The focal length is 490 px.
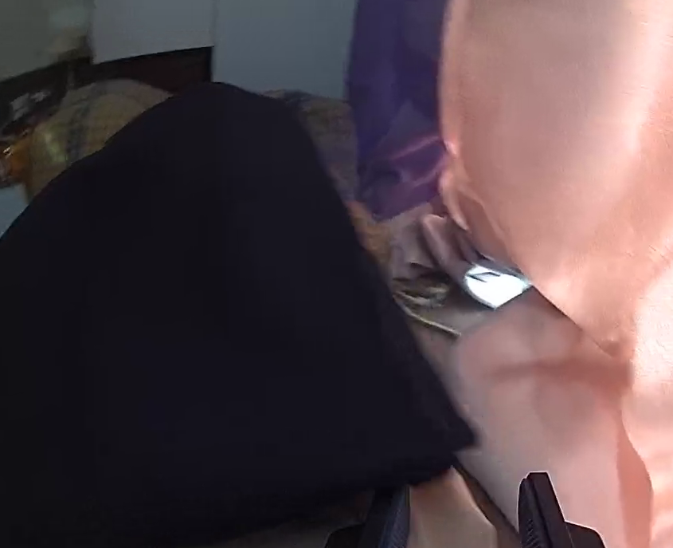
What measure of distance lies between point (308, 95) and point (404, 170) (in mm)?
272

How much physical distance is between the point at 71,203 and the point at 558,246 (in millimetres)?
222

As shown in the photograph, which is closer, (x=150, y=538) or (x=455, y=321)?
(x=150, y=538)

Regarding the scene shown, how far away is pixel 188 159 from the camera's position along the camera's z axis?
0.162m

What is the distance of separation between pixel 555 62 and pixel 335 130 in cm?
51.7

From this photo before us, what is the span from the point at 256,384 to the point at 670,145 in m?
0.185

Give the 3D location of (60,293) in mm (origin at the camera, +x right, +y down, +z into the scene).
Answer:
(-88, 2, 139)

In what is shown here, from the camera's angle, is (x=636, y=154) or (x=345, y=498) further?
(x=636, y=154)

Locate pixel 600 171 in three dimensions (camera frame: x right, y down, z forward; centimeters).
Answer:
(11.5, -5.0, 19.7)

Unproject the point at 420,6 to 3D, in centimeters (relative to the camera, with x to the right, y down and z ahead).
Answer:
(6.8, -27.7, 45.4)

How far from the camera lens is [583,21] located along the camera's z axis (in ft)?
0.555

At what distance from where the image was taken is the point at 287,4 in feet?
2.787

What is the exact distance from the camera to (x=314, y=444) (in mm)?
105

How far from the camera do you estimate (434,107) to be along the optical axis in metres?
0.496

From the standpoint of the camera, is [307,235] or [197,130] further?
[197,130]

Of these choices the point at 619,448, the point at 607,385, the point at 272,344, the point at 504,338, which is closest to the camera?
the point at 272,344

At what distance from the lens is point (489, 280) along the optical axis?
472 mm

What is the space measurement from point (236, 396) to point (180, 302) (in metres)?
0.033

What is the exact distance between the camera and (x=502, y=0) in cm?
19.6

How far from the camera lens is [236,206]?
148mm

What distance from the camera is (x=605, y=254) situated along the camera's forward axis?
0.217 metres

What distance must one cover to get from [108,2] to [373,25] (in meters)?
0.607

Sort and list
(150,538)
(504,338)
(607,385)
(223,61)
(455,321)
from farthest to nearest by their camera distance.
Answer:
(223,61) → (455,321) → (504,338) → (607,385) → (150,538)
